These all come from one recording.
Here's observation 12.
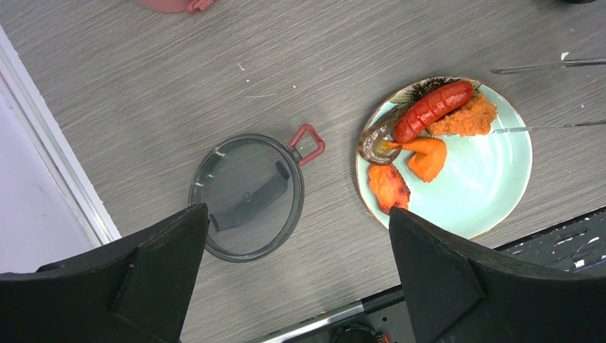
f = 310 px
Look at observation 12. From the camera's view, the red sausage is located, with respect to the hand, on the right.
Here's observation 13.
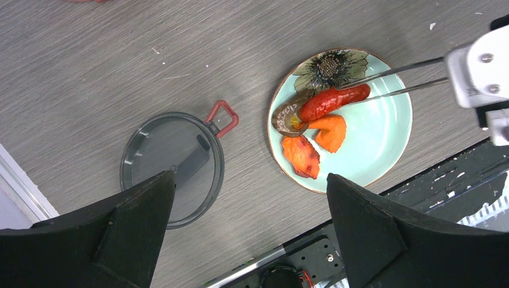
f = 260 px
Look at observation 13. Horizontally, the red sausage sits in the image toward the right.
